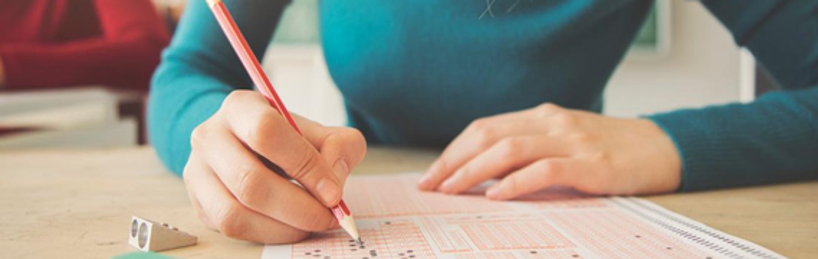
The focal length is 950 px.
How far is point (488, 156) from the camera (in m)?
0.56
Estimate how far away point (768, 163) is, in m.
0.59
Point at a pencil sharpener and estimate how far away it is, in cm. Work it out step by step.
Position in the image: (157, 236)
Edge pixels: (131, 232), (196, 241)
Apparent span = √((196 − 131)² + (241 − 232)²) = 66 px
True span ≈ 3.0 cm
Distance = focal length × true span / apparent span = 950 × 3.0 / 66 = 43.2 cm
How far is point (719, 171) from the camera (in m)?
0.57
